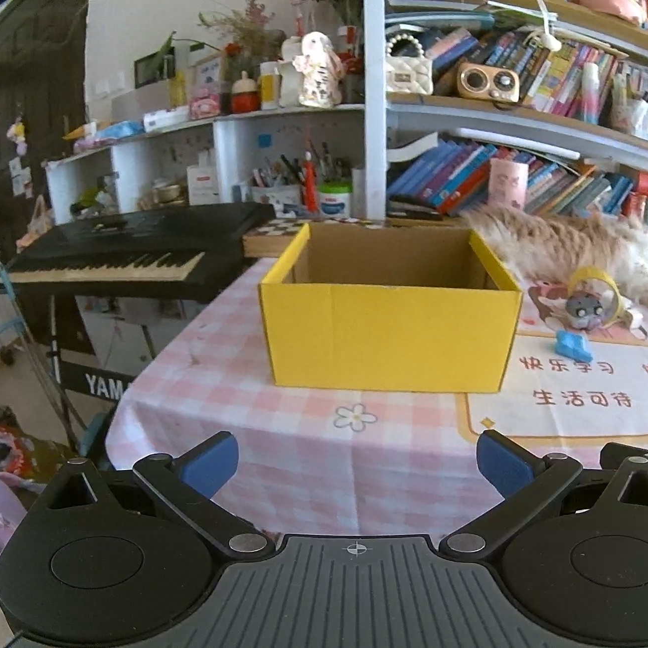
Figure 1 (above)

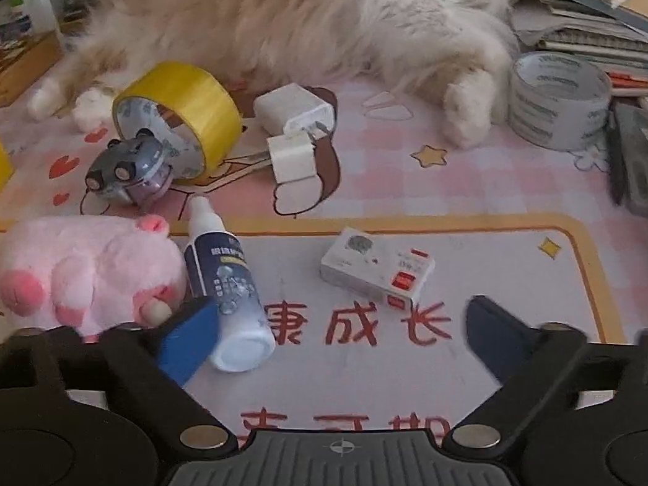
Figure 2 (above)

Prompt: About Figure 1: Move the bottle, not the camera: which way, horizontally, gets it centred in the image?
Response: left

